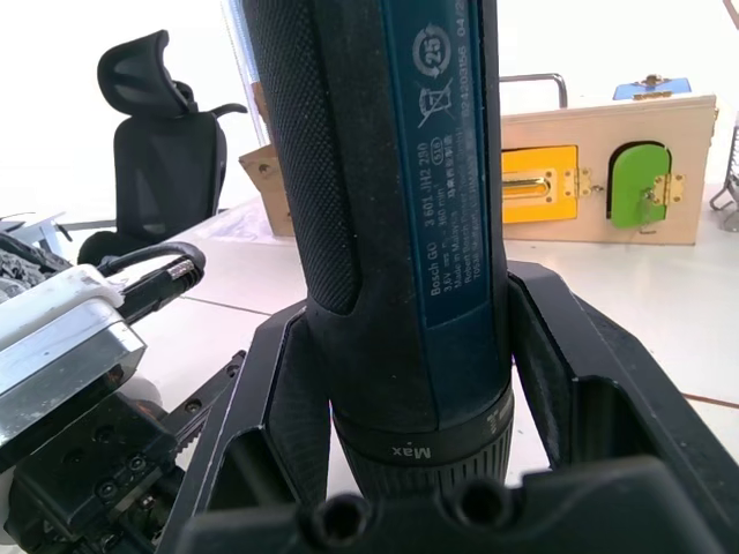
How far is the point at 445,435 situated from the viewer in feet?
0.26

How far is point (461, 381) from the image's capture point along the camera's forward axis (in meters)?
0.08

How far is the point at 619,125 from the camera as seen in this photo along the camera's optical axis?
14.05 inches

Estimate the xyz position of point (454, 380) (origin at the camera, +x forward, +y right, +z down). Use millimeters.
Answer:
(75, 14, 18)

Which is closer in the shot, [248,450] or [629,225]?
[248,450]

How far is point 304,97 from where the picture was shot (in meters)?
0.06

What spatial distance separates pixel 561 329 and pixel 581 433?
0.048 feet

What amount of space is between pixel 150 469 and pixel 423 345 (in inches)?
4.02

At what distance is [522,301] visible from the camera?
7.6 cm

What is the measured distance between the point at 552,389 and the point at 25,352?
0.328 ft

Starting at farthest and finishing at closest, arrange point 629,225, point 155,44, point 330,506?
point 155,44 → point 629,225 → point 330,506

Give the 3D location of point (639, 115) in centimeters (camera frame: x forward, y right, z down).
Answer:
(35.0, 20.7, -12.4)

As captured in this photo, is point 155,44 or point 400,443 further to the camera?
point 155,44

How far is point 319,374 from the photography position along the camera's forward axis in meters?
0.09

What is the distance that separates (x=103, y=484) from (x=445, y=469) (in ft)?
0.30

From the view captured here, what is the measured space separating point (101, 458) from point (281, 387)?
0.08 metres

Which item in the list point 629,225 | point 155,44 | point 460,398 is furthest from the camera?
point 155,44

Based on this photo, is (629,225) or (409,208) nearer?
(409,208)

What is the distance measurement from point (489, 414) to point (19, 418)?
9.3cm

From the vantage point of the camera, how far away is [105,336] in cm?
9.7

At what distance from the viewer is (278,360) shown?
0.07 meters

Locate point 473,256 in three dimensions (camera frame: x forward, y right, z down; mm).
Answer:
(69, 15, -3)

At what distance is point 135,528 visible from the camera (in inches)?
4.87
